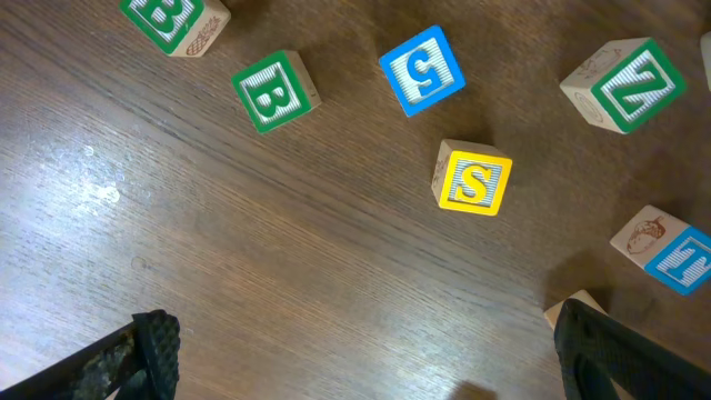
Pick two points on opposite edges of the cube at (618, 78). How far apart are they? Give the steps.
True size ~ 3.9 cm
Opposite edges: (598, 52), (649, 118)
Size in the image = sqrt((649 - 598)**2 + (118 - 52)**2) = 83 px
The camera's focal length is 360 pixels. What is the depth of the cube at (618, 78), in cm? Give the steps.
Distance from the camera = focal length * true size / size in the image = 360 * 3.9 / 83 = 16.9 cm
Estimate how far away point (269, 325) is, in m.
0.257
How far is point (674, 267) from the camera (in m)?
0.184
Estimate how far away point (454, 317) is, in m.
0.242
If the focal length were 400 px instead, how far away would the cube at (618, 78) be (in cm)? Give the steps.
Distance from the camera = focal length * true size / size in the image = 400 * 3.9 / 83 = 18.8 cm
